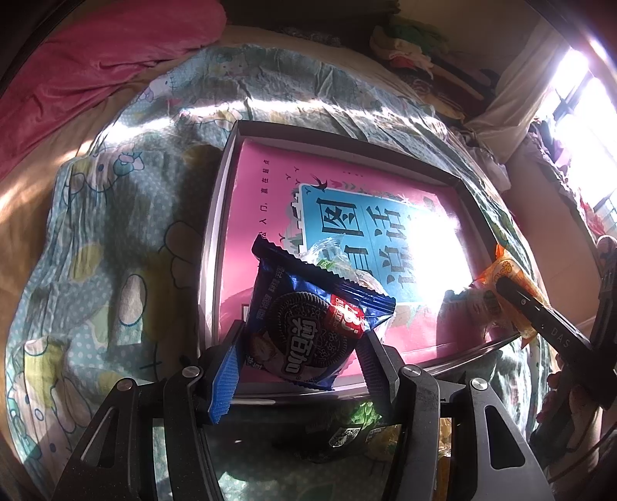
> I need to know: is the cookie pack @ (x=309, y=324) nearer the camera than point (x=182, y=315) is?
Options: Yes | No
Yes
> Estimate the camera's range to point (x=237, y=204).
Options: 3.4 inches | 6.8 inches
6.8 inches
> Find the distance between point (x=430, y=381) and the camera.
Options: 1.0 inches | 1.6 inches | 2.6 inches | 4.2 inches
2.6 inches
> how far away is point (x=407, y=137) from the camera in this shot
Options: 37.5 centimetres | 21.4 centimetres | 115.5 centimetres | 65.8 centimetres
37.5 centimetres
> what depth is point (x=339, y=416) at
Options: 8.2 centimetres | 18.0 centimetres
8.2 centimetres
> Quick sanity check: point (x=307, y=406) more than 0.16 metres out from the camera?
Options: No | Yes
No
